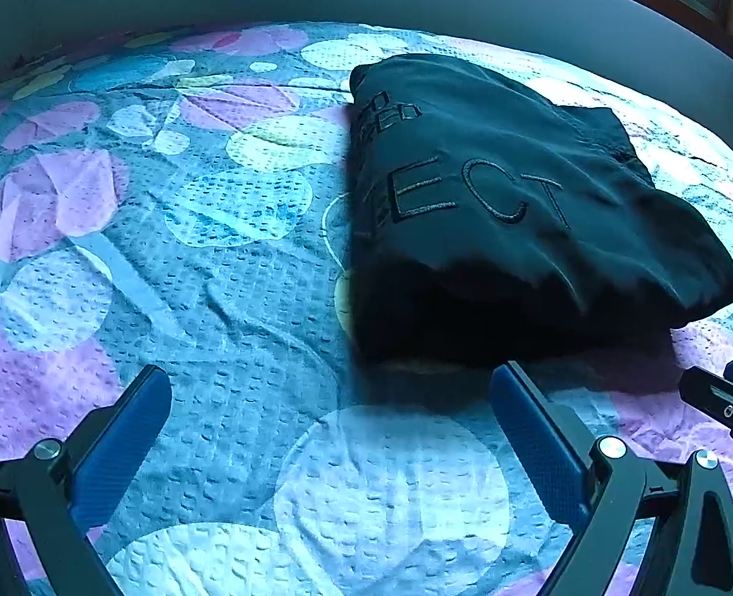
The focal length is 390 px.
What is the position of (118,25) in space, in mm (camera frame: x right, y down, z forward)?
(-605, -666, 651)

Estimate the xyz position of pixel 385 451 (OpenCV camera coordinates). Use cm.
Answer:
(0.9, 6.1, 14.9)

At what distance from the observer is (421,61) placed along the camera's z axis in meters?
0.29

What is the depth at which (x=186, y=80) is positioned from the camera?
0.38 meters

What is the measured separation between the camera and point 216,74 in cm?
39.5

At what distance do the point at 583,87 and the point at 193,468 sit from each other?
0.66 meters

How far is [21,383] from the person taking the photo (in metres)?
0.13

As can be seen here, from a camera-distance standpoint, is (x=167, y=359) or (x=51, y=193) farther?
(x=51, y=193)

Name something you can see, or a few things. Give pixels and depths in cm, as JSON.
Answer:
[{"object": "patterned bedspread", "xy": [218, 290], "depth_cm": 19.4}]

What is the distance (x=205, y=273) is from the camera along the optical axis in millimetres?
201

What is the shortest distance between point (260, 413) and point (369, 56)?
0.48 m

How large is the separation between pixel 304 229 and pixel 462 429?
0.474 feet

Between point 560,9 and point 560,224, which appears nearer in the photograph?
point 560,224

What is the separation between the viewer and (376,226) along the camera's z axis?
0.17 metres

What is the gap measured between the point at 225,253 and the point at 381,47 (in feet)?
1.43

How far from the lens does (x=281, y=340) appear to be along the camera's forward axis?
0.18m

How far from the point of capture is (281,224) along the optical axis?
23.3cm
